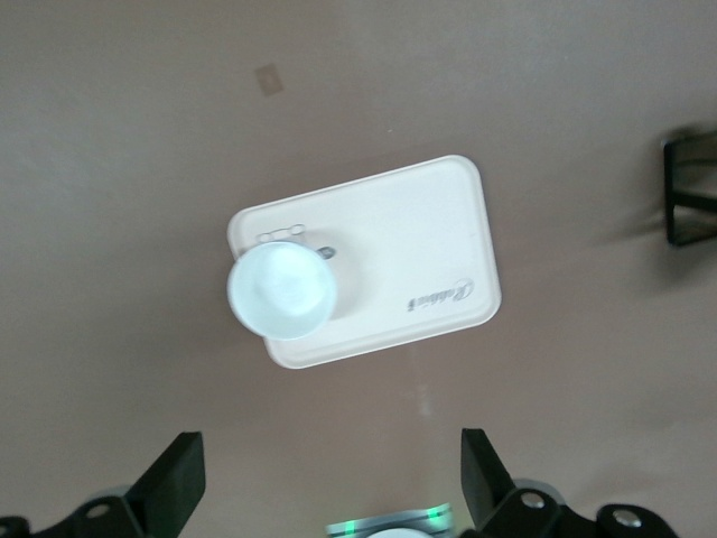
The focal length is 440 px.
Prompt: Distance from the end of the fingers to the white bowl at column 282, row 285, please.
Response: 0.382 metres in a straight line.

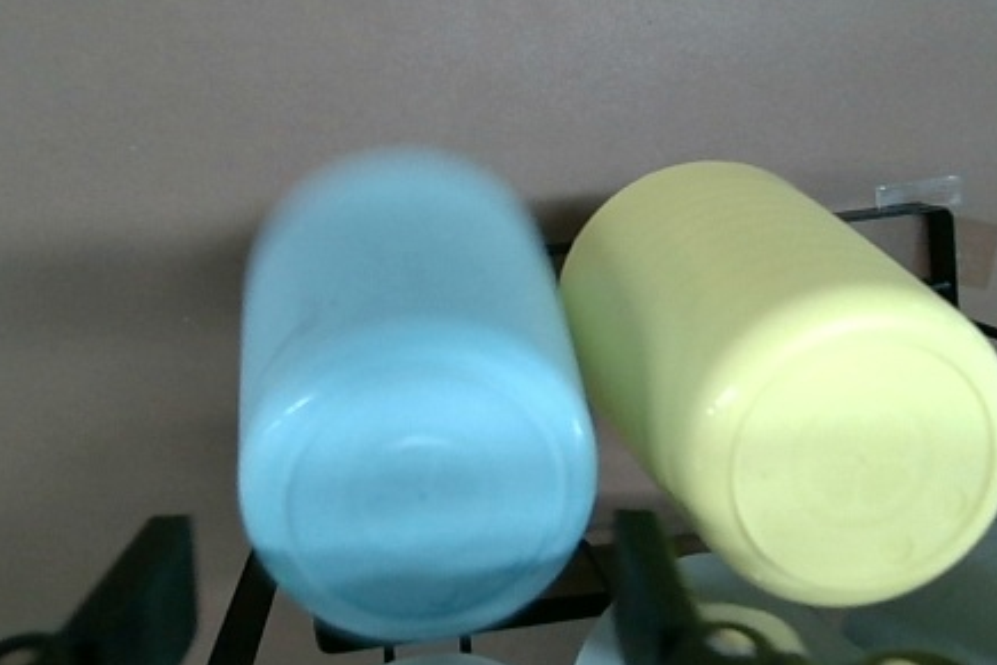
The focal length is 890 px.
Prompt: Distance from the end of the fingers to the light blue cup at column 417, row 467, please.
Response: 0.031 metres in a straight line.

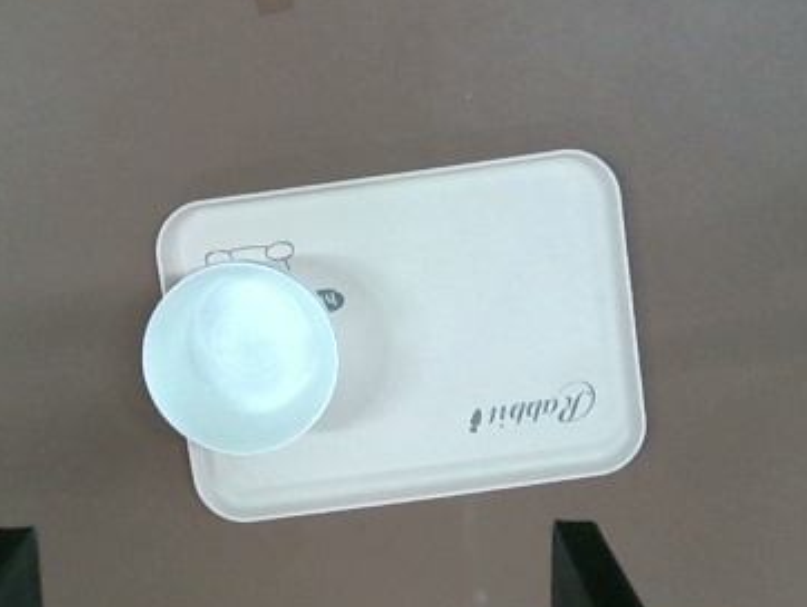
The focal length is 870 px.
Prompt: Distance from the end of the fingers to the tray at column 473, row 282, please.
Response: 0.421 metres in a straight line.

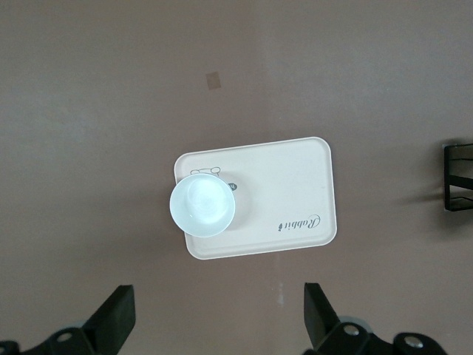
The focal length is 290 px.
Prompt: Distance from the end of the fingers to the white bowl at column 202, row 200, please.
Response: 0.400 metres in a straight line.

